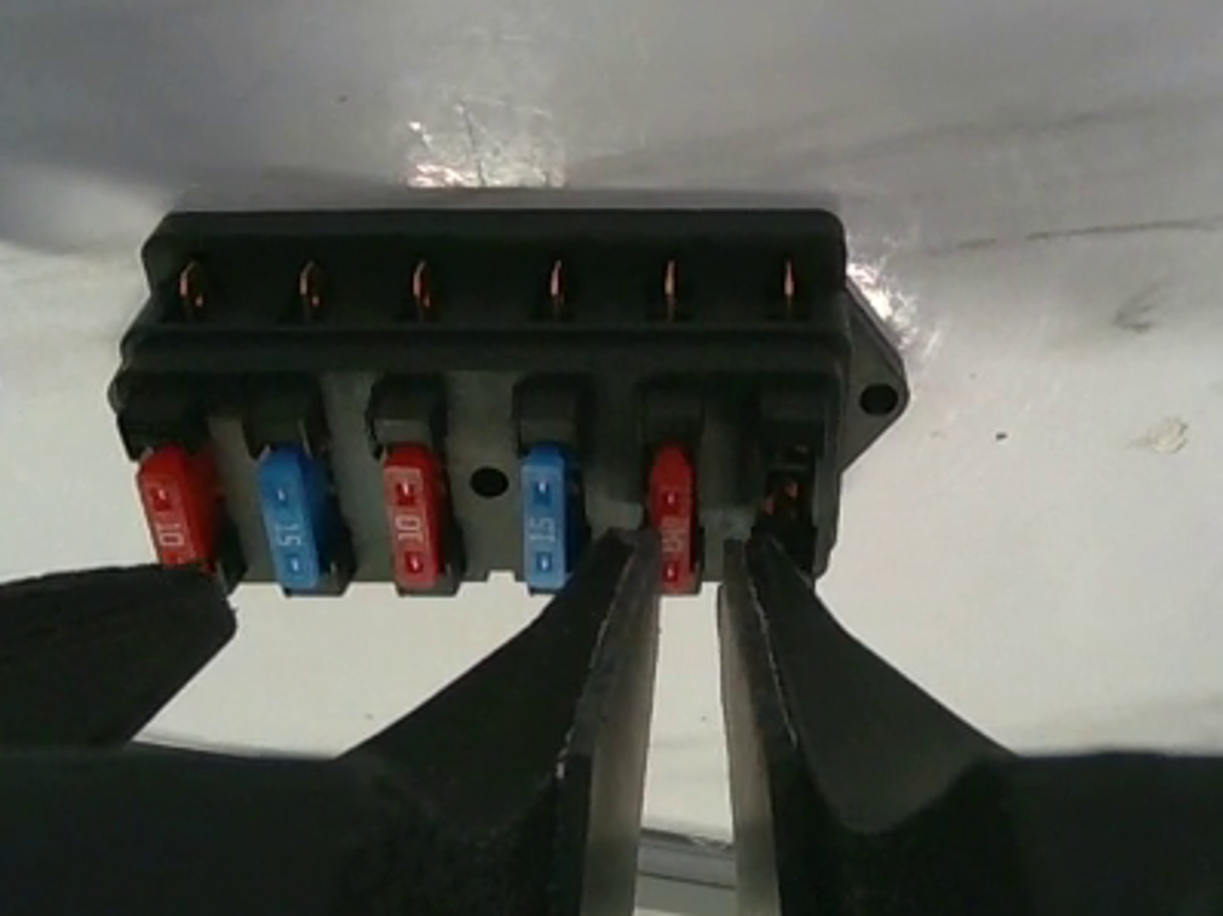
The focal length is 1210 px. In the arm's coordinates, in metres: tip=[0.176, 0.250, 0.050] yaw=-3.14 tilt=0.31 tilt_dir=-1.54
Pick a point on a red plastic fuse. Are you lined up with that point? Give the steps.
Red plastic fuse: pixel (672, 479)
Where the gripper would land: (666, 534)
Offset right in the image: about 0.001 m
Offset up in the image: about 0.008 m
Image right, in the arm's axes = (cos(yaw), sin(yaw)) = (cos(-3.14), sin(-3.14)) = (-1.000, -0.002)
Image up, in the arm's axes = (-sin(yaw), cos(yaw)) = (0.002, -1.000)
Move = offset right * image right + offset up * image up = 0.001 * (-1.000, -0.002) + 0.008 * (0.002, -1.000) = (-0.001, -0.008) m
New position = tip + move = (0.176, 0.250) + (-0.001, -0.008) = (0.175, 0.242) m
Length of the move = sqrt((-0.001)^2 + (-0.008)^2) = 0.008 m
Lined up (within 0.02 m)? 0.008 < 0.02, so yes
